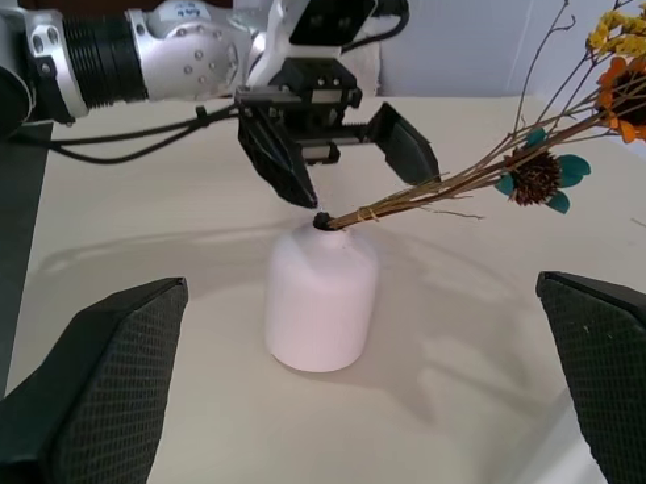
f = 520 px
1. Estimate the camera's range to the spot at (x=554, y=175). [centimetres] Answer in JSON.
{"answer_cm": 24.2}
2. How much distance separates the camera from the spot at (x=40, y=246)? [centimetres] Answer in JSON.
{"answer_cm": 42.5}
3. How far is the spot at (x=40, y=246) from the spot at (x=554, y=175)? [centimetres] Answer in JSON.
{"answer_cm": 39.1}
